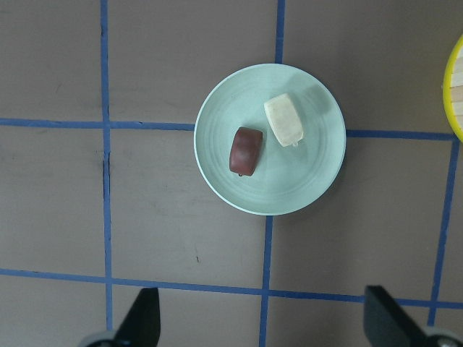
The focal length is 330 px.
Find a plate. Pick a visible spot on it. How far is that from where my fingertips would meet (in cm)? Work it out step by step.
Where the fingertips would meet: pixel (259, 294), depth ≈ 16.0 cm
Plate: pixel (291, 176), depth ≈ 46.7 cm
Ahead = object depth − fingertip depth = 46.7 − 16.0 = 30.7 cm
Right of the fingertips ≈ 6.8 cm
Down from the fingertips ≈ -5.3 cm
Total distance = √(ahead² + right² + down²) = √(30.7² + 6.8² + (-5.3)²) = 31.9 cm
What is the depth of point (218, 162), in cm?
47.1
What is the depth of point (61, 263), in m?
0.521
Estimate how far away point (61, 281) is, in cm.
52.5
